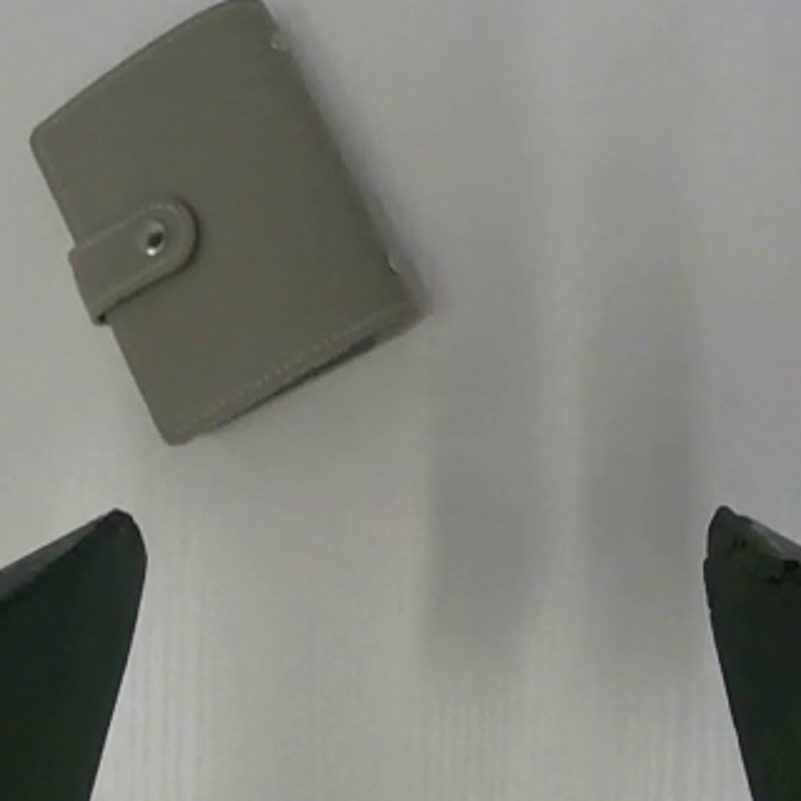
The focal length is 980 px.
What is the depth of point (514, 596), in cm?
25.6
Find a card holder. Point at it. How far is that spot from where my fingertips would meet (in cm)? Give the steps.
Where the fingertips would meet: pixel (423, 537), depth ≈ 14.9 cm
Card holder: pixel (234, 264), depth ≈ 26.2 cm
Forward = object depth - fingertip depth = 26.2 - 14.9 = 11.3 cm
Right of the fingertips ≈ -5.3 cm
Down from the fingertips ≈ -5.7 cm
Straight-line distance = √(forward² + right² + down²) = √(11.3² + (-5.3)² + (-5.7)²) = 13.7 cm
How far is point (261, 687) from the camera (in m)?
0.268
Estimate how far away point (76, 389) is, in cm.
28.8
